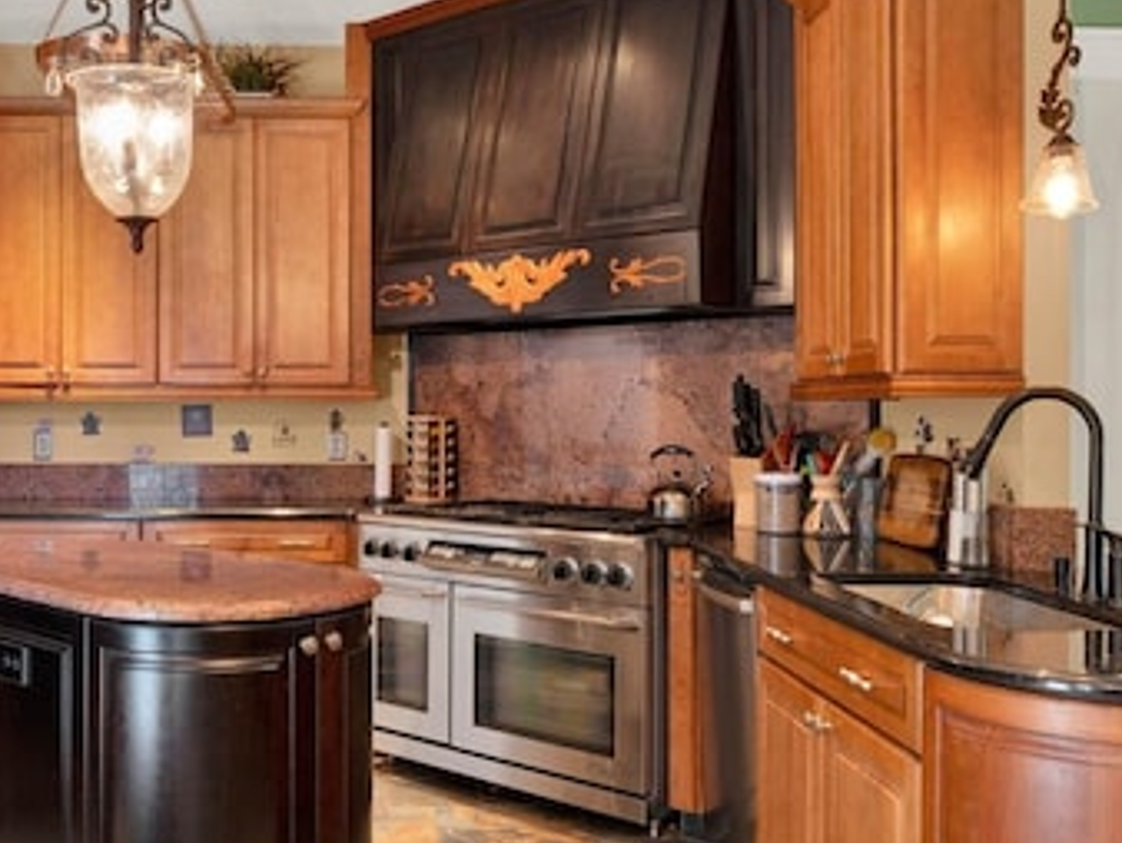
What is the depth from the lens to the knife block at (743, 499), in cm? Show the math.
Opposite edges: (746, 456), (738, 533)
True size across the line of sight: about 25.2 cm
Size in pixels = sqrt((746 - 738)^2 + (533 - 456)^2) = 77 px
Focal length: about 1240 px
Distance = focal length * true size / size in pixels = 1240 * 25.2 / 77 = 405.8 cm
